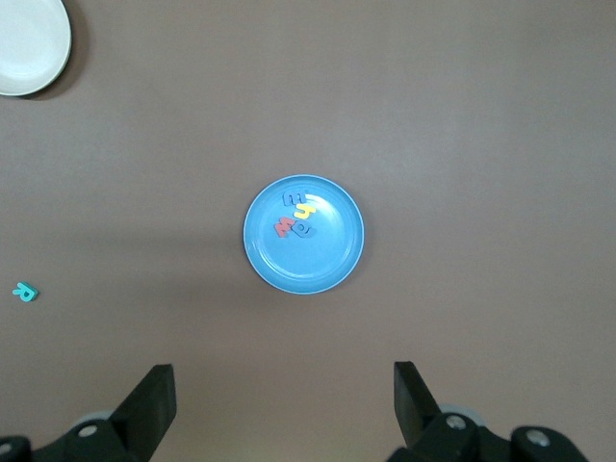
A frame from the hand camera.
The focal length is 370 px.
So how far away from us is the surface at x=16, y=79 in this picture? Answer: Maybe 60.6 cm.
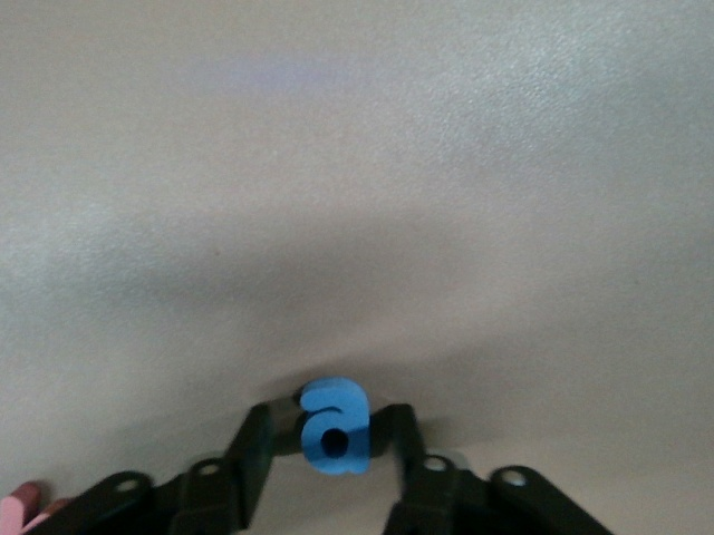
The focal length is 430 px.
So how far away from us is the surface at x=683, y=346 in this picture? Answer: Maybe 14.7 cm.
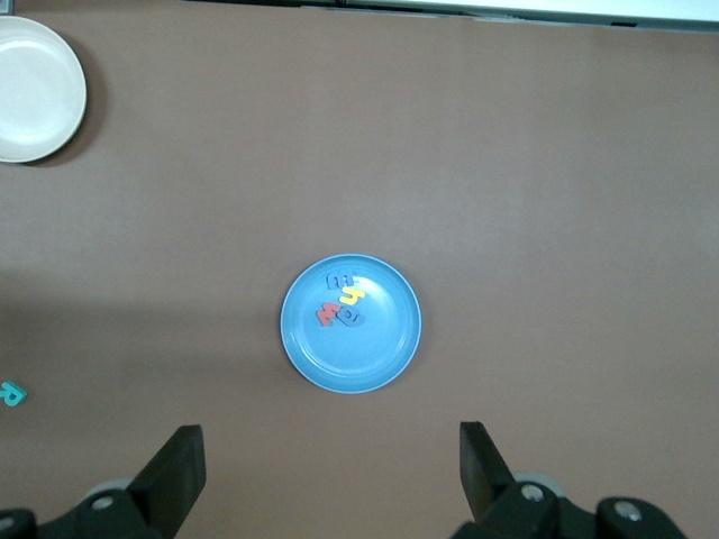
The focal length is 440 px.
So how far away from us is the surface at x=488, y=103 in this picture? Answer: Maybe 63.0 cm.
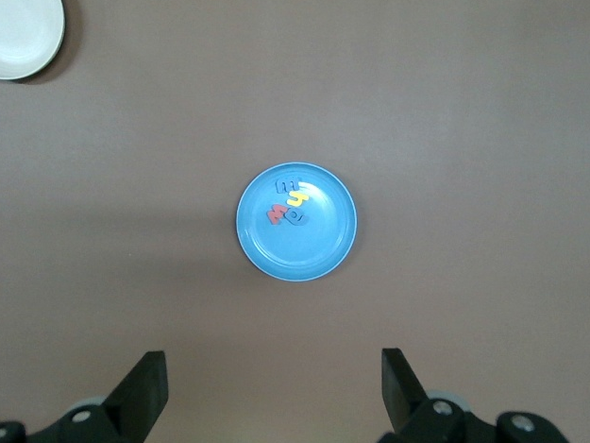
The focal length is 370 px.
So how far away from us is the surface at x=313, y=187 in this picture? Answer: Maybe 60.7 cm.
